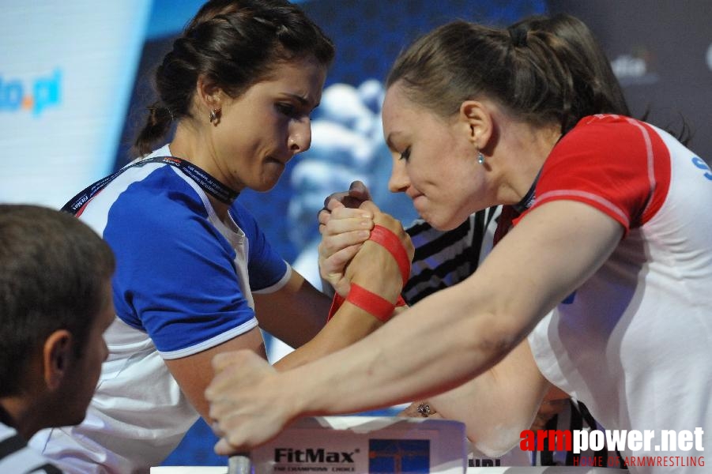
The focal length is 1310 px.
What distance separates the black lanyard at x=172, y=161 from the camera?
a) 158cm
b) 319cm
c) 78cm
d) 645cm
a) 158cm
